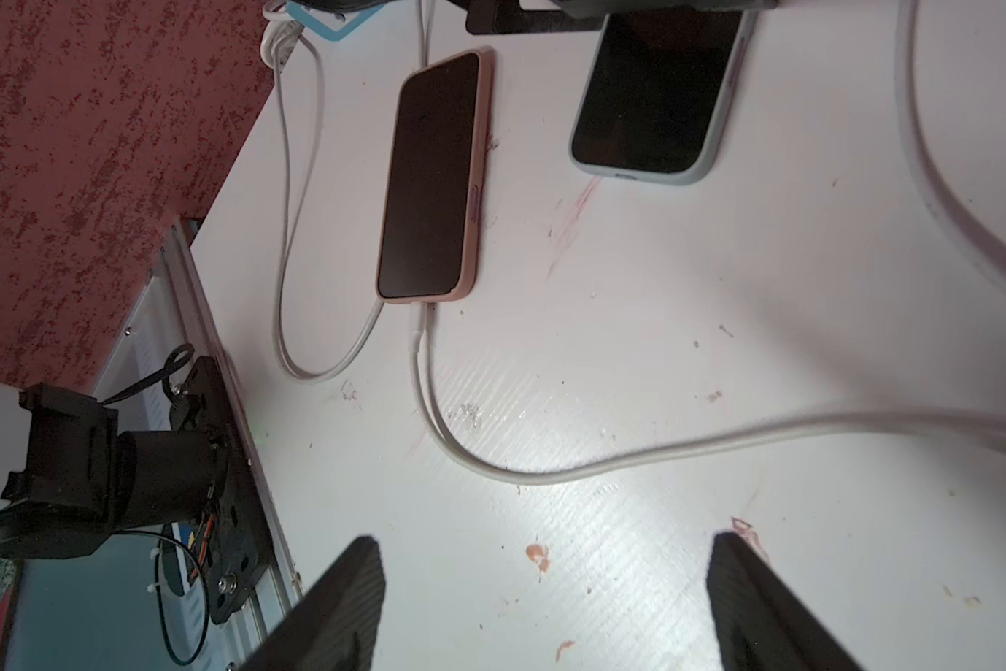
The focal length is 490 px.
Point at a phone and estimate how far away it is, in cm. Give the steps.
Location: (427, 261)
Opposite edges: (424, 301), (444, 60)
Size in pixels = √((444 − 424)² + (301 − 60)²) = 242 px
Physical size ≈ 14.8 cm
Distance = focal length × physical size / size in pixels = 490 × 14.8 / 242 = 30.0 cm
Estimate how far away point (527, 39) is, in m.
0.300
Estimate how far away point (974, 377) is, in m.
0.155
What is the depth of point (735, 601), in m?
0.083
